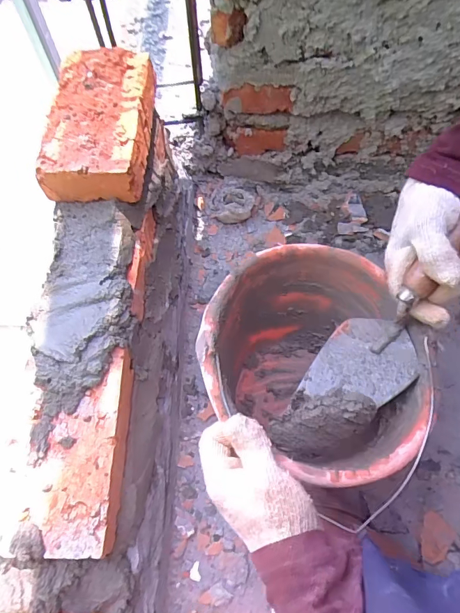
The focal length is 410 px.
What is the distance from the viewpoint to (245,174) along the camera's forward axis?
2.237ft

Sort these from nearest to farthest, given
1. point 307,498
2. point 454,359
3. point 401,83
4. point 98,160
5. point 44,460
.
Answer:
point 307,498, point 44,460, point 98,160, point 401,83, point 454,359

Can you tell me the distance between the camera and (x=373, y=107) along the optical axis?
562mm

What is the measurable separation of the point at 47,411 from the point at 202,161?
460 mm

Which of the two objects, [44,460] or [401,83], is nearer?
[44,460]

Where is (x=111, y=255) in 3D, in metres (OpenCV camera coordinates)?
(-0.124, -0.054, 0.430)

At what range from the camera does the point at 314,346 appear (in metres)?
0.556

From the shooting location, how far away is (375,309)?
0.476 meters

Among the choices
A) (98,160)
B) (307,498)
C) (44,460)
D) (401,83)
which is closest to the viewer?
(307,498)

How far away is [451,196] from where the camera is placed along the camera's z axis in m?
0.363

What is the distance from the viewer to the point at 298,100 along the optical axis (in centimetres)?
55.7

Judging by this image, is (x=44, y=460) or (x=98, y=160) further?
(x=98, y=160)

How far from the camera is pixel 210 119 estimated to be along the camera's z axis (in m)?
0.625

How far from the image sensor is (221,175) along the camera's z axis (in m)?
0.690

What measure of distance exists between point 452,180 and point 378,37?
0.776 ft

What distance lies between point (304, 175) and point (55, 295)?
1.486ft

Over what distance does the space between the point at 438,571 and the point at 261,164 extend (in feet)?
1.989

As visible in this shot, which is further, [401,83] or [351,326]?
[401,83]

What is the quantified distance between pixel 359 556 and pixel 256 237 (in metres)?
0.479

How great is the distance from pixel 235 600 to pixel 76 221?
1.525 feet

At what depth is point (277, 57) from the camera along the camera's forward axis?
0.503 meters

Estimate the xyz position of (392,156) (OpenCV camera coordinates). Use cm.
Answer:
(26.0, -24.1, 64.9)

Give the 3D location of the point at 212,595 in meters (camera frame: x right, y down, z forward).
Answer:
(-0.020, 0.333, 0.467)
